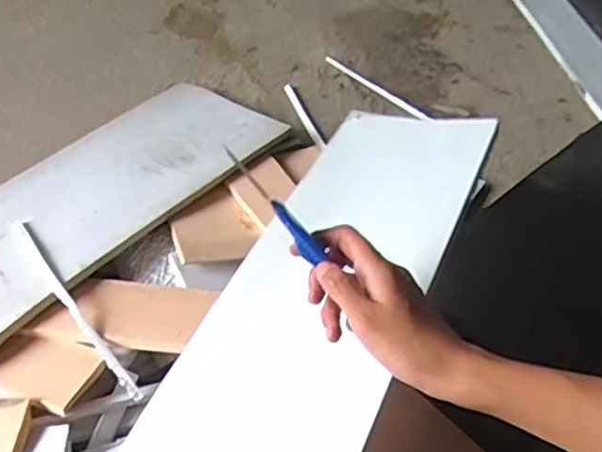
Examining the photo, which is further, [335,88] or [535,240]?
[335,88]

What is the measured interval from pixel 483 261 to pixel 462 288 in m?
0.045

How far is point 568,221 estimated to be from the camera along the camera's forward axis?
2.629 feet

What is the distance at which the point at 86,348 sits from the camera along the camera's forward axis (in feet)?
1.987

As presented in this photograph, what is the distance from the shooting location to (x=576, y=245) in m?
0.795

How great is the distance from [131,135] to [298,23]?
411 mm

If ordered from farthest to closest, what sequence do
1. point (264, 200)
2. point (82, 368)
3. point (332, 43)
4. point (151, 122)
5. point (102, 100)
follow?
1. point (332, 43)
2. point (102, 100)
3. point (151, 122)
4. point (264, 200)
5. point (82, 368)

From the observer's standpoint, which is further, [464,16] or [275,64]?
[464,16]

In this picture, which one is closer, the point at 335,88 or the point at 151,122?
the point at 151,122

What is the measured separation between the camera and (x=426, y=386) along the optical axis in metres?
0.376

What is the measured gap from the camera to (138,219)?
2.365 ft

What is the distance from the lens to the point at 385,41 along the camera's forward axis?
107.9 centimetres

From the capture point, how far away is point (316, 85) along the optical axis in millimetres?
1008

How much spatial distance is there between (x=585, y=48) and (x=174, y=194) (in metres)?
0.751

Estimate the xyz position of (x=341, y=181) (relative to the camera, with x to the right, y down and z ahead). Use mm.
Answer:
(42, -46, 673)

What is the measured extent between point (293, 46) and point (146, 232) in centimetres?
48.1

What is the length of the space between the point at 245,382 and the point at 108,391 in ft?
0.513

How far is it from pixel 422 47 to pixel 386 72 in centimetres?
7.9

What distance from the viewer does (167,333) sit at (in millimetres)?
618

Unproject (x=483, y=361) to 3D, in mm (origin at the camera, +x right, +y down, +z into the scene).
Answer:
(103, 77, 367)

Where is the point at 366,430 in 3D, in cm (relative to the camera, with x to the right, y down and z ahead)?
(4.4, 13.8, 43.4)

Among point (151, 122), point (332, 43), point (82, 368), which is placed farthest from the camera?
point (332, 43)

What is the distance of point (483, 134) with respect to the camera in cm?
60.5
